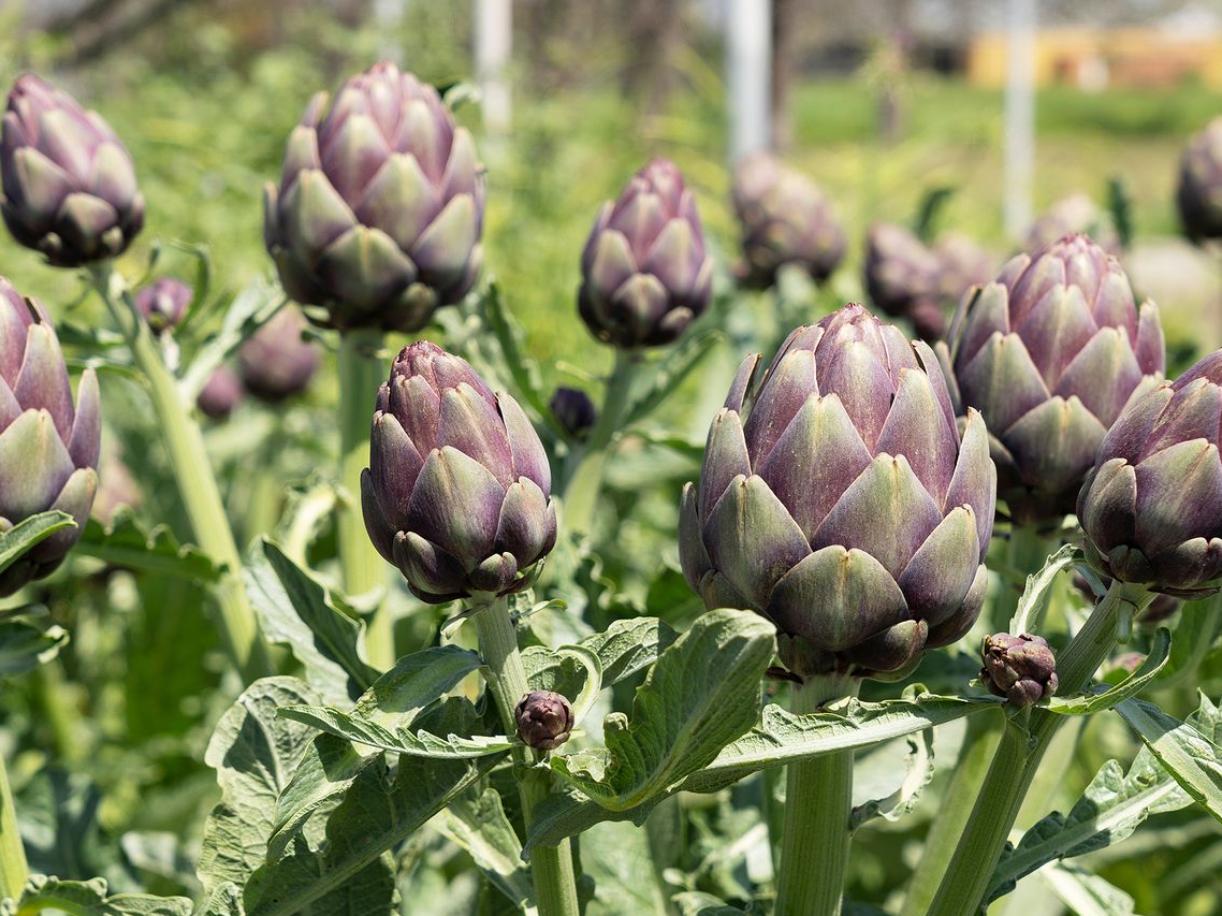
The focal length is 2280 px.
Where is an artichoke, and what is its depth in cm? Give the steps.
Position in the image: (843, 502)
Edge pixels: (829, 315), (857, 672)
Apparent size = √((857 − 829)² + (672 − 315)²) = 358 px
Physical size ≈ 10.1 cm
Distance from the camera = focal length × physical size / apparent size = 2280 × 10.1 / 358 = 64.3 cm
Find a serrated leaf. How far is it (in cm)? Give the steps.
Position in the image: (681, 711)
Edge pixels: (590, 796), (769, 623)
Apparent size = √((769 − 590)² + (796 − 623)²) = 249 px
Physical size ≈ 6.9 cm
Distance from the camera = focal length × physical size / apparent size = 2280 × 6.9 / 249 = 63.2 cm
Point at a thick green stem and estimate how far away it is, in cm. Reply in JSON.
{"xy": [542, 858], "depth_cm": 69.8}
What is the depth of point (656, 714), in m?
0.64
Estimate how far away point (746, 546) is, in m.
0.65
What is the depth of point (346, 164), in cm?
88.8
